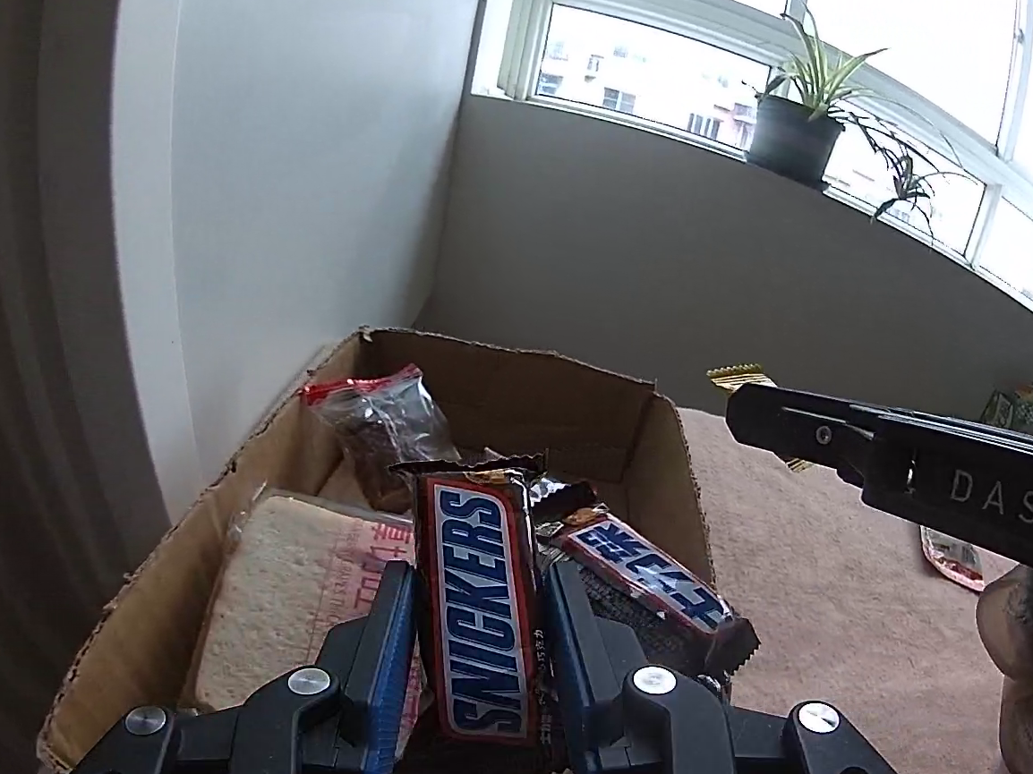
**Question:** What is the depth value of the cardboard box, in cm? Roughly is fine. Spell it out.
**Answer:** Twenty-nine centimetres

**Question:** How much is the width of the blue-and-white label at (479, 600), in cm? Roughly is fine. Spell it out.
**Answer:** Two centimetres

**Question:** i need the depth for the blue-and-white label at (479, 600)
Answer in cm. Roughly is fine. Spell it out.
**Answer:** Eleven centimetres

